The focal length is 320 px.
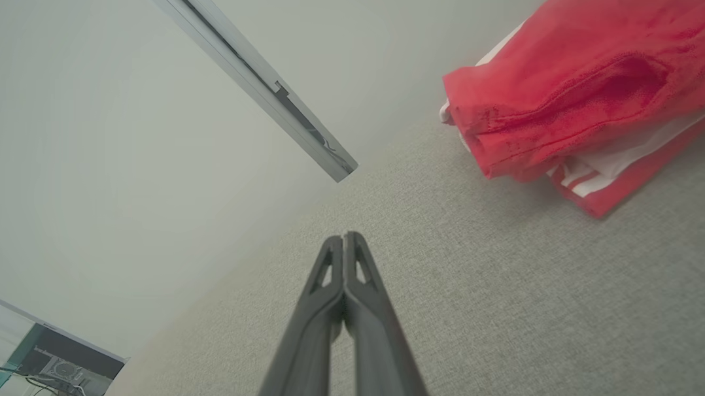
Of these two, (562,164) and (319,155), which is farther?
(319,155)

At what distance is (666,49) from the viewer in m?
0.148

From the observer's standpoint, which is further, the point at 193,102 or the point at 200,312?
the point at 193,102

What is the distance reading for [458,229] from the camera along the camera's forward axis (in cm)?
23.8

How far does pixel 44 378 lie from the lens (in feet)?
3.746

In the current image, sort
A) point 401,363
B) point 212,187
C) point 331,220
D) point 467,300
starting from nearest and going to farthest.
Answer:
point 401,363
point 467,300
point 331,220
point 212,187

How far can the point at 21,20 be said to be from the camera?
1.859 feet

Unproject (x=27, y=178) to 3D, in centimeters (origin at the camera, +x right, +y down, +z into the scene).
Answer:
(-75.0, -4.6, 69.8)

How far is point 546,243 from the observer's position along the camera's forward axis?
0.620 feet

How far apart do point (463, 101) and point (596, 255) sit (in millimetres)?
109

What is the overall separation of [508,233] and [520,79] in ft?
0.307

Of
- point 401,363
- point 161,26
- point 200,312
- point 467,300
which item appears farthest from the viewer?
point 161,26

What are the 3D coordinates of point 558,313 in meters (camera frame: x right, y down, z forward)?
(0.104, 0.059, 0.162)

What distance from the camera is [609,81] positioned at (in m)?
0.165

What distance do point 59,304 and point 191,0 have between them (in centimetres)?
91.6

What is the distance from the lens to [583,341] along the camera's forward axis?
0.148m

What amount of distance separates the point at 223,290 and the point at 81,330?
818 mm

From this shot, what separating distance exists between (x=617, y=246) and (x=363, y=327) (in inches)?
6.37

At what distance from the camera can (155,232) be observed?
0.796 m

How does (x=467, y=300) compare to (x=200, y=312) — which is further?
(x=200, y=312)

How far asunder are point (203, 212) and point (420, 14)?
64.4 cm

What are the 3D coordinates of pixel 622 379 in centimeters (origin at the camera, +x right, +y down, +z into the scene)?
(11.3, 7.6, 13.1)

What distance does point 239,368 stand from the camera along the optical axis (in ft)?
1.003
